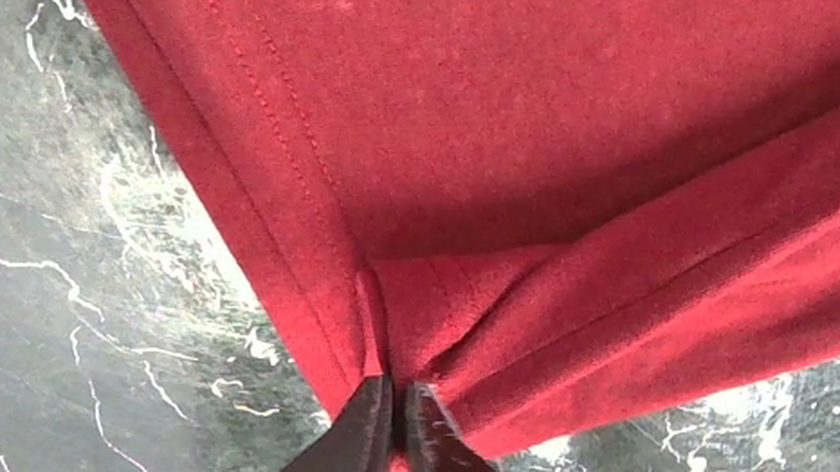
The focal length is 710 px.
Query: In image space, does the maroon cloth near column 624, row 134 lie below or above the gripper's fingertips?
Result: Above
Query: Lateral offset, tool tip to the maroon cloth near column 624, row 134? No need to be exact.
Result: Right: 6 centimeters
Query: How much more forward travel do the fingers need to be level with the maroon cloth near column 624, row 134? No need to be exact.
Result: Approximately 7 centimeters
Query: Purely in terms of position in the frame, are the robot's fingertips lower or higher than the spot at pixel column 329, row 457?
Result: Higher
